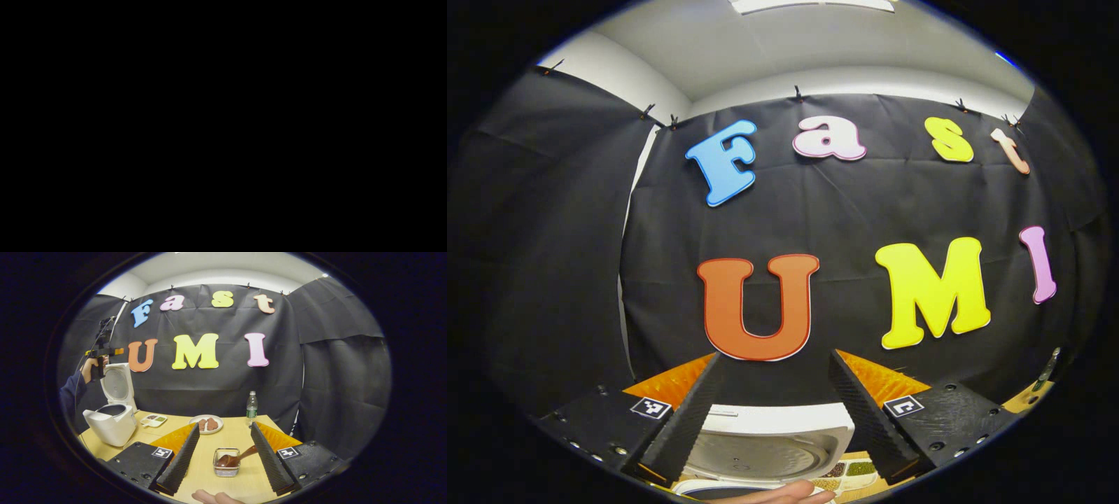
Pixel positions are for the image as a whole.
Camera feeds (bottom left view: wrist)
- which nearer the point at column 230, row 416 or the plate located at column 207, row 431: The plate located at column 207, row 431.
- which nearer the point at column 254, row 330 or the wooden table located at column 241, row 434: The wooden table located at column 241, row 434.
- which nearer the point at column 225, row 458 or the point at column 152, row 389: The point at column 225, row 458.
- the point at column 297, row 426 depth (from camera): 81.4 centimeters.
